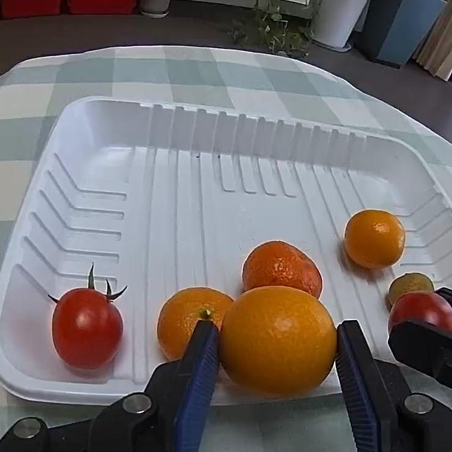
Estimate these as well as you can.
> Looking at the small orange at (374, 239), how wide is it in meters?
0.039 meters
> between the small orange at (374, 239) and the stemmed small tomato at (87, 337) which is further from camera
The small orange
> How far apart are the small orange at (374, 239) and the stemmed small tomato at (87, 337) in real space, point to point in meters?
0.165 meters
